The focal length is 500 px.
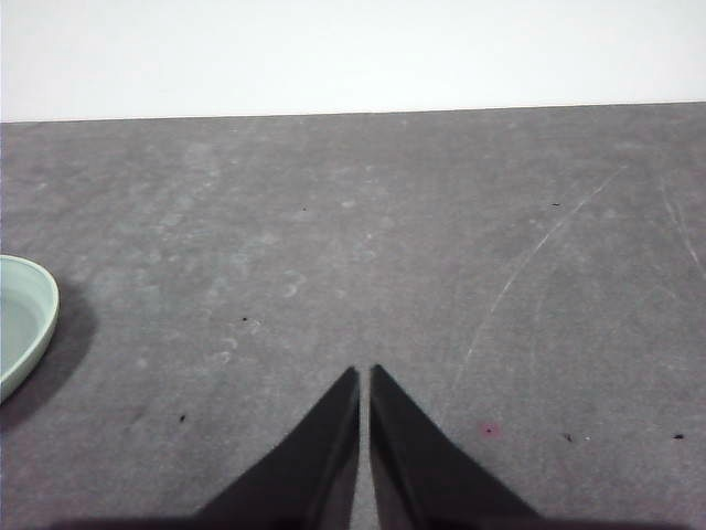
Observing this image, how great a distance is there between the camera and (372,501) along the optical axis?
8.62 inches

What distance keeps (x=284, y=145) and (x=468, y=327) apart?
1.224 feet

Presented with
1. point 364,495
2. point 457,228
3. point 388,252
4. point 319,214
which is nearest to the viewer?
point 364,495

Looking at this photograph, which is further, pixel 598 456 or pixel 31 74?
pixel 31 74

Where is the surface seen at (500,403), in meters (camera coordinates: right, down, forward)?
(0.072, 0.073, 0.261)

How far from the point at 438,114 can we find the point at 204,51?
0.310m

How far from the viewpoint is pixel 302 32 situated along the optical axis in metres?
0.617

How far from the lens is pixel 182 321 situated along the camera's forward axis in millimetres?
329

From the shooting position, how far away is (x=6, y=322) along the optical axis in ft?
1.063

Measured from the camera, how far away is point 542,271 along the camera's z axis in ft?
1.170

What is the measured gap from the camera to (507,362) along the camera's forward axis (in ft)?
0.935

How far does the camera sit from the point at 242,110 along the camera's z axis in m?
0.672

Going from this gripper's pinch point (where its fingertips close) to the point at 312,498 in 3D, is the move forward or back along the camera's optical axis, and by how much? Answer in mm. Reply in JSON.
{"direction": "back", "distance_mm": 53}

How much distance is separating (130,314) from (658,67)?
652mm

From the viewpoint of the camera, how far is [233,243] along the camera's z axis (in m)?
0.411

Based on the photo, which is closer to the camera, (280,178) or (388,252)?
(388,252)

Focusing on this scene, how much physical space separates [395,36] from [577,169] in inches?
10.99

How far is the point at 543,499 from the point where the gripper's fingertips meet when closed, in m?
0.142

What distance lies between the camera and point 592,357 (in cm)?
28.5

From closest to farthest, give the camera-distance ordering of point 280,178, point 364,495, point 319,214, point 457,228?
point 364,495
point 457,228
point 319,214
point 280,178

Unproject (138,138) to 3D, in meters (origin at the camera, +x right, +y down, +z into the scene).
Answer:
(-0.285, -0.159, 0.637)

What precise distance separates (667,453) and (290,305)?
0.227m

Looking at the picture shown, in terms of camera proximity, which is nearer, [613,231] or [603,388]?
[603,388]

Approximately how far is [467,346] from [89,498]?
208mm

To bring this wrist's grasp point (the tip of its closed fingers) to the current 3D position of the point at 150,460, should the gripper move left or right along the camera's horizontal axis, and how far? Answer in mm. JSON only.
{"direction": "left", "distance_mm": 103}

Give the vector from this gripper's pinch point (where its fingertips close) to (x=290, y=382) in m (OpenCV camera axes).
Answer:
(-0.041, 0.038, 0.157)

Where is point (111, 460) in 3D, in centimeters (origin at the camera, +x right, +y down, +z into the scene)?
(-12.2, 9.6, 24.3)
